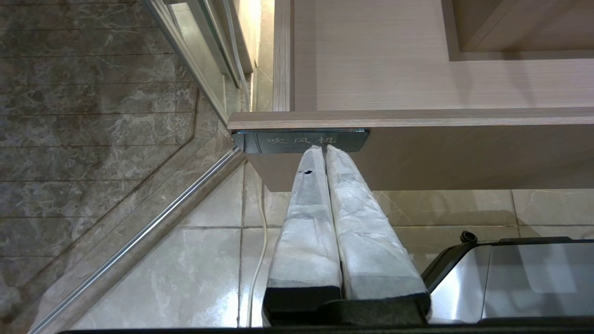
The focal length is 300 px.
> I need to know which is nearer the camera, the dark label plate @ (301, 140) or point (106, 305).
The dark label plate @ (301, 140)
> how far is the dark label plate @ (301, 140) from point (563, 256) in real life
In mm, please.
~393 millimeters
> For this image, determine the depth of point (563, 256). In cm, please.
~38.1 centimeters
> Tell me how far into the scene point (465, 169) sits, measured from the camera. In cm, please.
~31.3 centimeters
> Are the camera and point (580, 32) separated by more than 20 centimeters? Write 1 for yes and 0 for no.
1
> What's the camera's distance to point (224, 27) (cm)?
~52.8 centimeters
